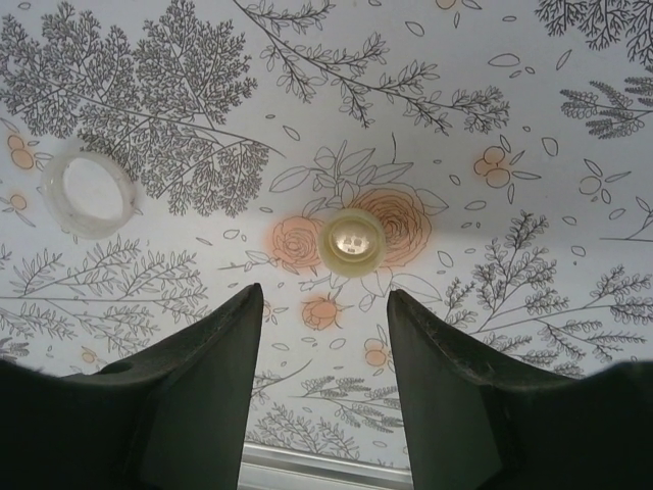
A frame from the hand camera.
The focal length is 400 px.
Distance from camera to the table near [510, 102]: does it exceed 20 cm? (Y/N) N.
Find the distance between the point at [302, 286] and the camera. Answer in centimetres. The estimated depth of the point at [302, 286] from the camera is 20.0 cm.
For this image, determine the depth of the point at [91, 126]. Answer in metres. From the viewpoint of this photo, the point at [91, 126] is 0.183 m away.
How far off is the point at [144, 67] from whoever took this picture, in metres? The distance from the camera to the point at [144, 67] is 0.170 m.
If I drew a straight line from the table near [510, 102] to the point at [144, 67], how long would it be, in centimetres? A string stretched from the table near [510, 102] to the point at [144, 67] would measure 15.2 cm.
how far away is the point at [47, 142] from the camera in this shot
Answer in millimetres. The camera sees the point at [47, 142] at a depth of 189 mm.
